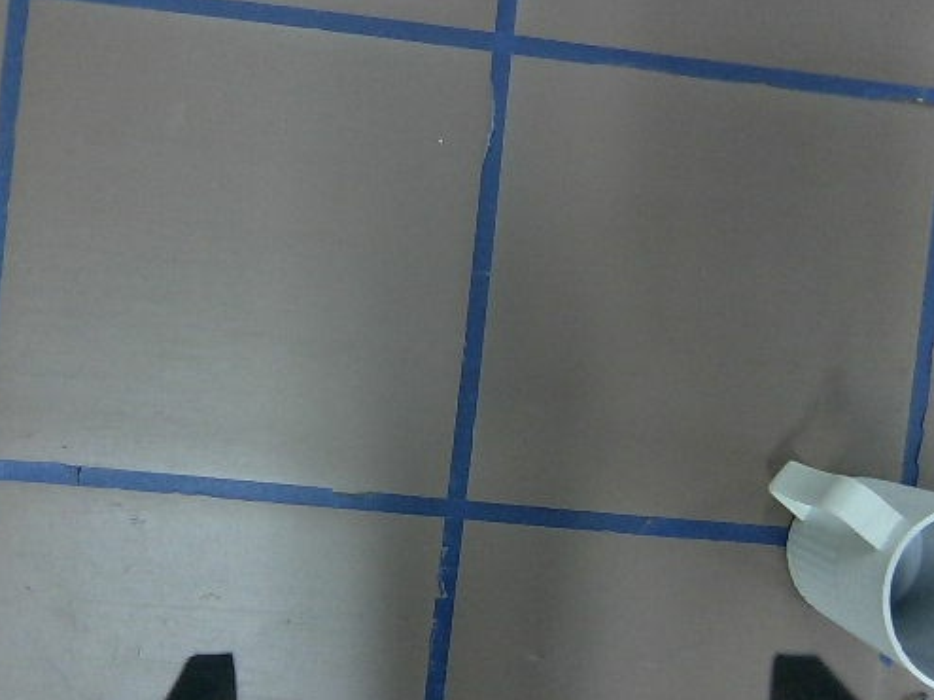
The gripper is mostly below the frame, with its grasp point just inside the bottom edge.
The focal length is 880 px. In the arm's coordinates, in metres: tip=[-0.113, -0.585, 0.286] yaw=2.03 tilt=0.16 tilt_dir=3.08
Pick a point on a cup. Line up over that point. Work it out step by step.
Cup: pixel (921, 570)
Where the gripper would land: (413, 487)
Offset right in the image: about 0.271 m
Offset up in the image: about -0.050 m
Image right, in the arm's axes = (cos(yaw), sin(yaw)) = (cos(2.03), sin(2.03)) = (-0.443, 0.896)
Image up, in the arm's axes = (-sin(yaw), cos(yaw)) = (-0.896, -0.443)
Move = offset right * image right + offset up * image up = 0.271 * (-0.443, 0.896) + (-0.050) * (-0.896, -0.443) = (-0.075, 0.265) m
Goal = tip + move = (-0.113, -0.585) + (-0.075, 0.265) = (-0.188, -0.320) m
Length of the move = sqrt((-0.075)^2 + 0.265^2) = 0.275 m
Lined up before the move (within 0.02 m)? 0.275 >= 0.02, so no
